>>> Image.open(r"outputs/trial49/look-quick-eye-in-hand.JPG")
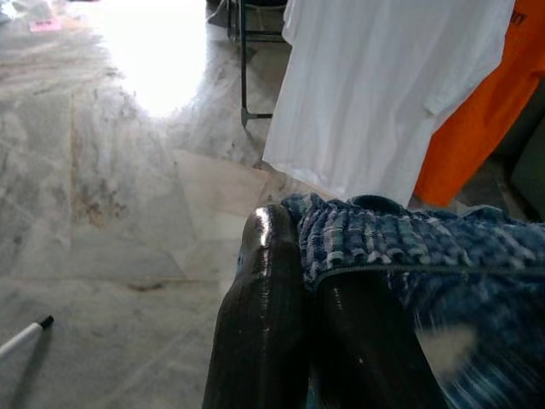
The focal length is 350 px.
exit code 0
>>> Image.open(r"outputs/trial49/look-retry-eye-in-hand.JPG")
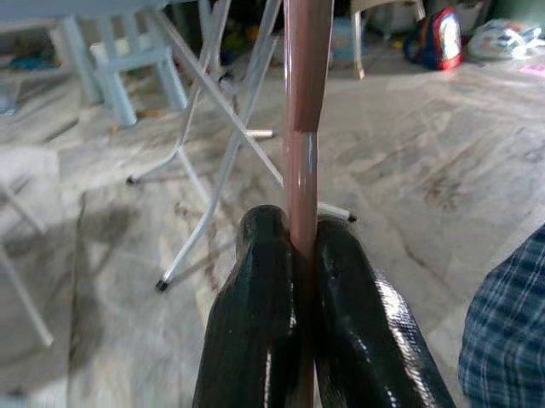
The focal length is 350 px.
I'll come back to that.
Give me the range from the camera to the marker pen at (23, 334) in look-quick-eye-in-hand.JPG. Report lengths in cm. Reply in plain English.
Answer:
70.3 cm from the camera.
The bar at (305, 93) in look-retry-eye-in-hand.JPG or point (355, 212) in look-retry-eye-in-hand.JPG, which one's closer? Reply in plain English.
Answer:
That's the bar at (305, 93) in look-retry-eye-in-hand.JPG.
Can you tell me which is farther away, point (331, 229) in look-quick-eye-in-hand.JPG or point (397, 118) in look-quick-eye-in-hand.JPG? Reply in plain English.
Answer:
Point (397, 118) in look-quick-eye-in-hand.JPG is further.
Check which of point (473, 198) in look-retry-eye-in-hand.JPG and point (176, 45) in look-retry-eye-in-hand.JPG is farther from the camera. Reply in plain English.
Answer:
Farther: point (473, 198) in look-retry-eye-in-hand.JPG
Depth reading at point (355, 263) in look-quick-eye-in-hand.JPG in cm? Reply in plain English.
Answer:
6.2 cm, roughly.
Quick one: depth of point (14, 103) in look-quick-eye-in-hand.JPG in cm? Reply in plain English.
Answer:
Maybe 123.7 cm.
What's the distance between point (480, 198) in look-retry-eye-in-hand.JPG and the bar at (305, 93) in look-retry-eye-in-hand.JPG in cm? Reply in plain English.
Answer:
About 127.7 cm.
